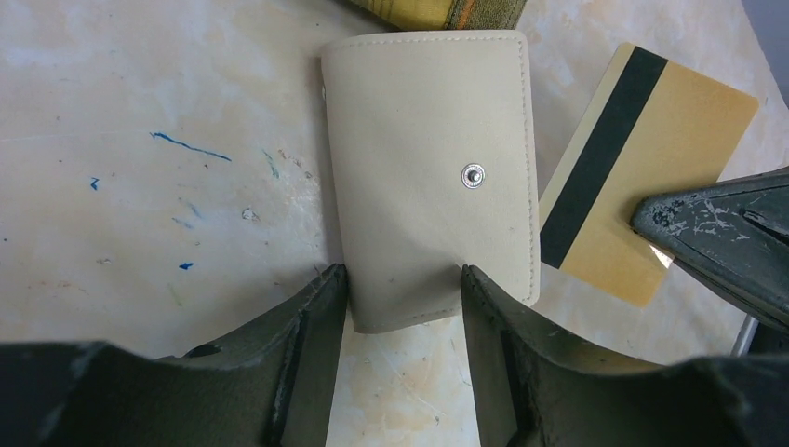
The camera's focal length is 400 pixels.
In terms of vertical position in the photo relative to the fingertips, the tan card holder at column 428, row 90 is further up.
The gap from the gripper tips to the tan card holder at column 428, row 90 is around 6.9 centimetres.
